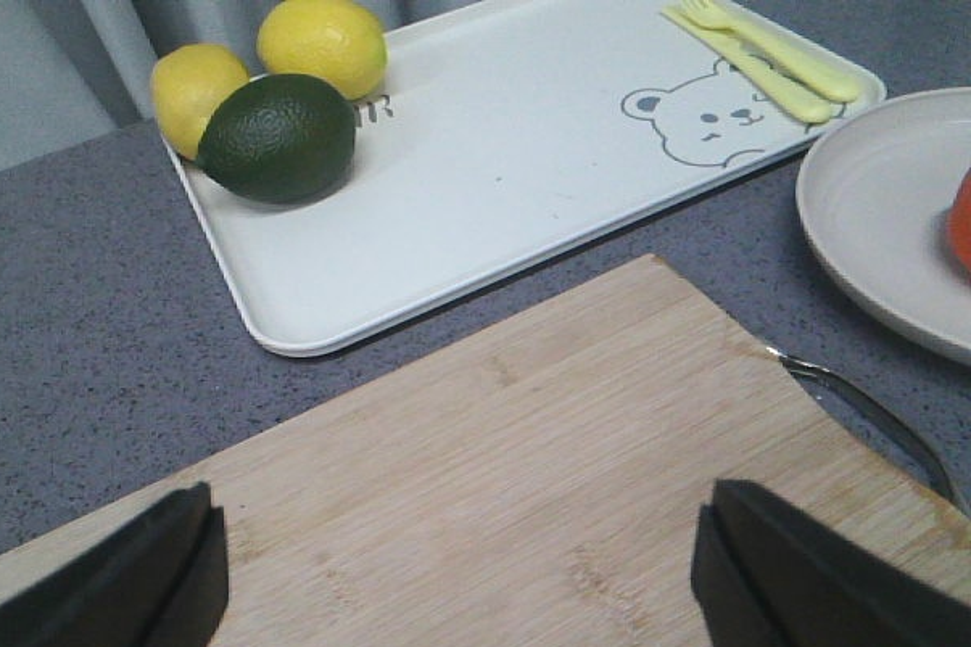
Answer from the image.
Question: To get the tool pointing straight at the tray at (504,144), which way do I go and by how much? Give it in metres. Digits only. Count left and down as positive.
Answer: (-0.034, -0.024)

Question: Looking at the gripper, is the cutting board at (522,531) off to its left or its right?
Answer: right

Question: In this image, how far are the gripper's fingertips from the plate at (892,210)? Give it in metres. Digits only.
Answer: 0.360

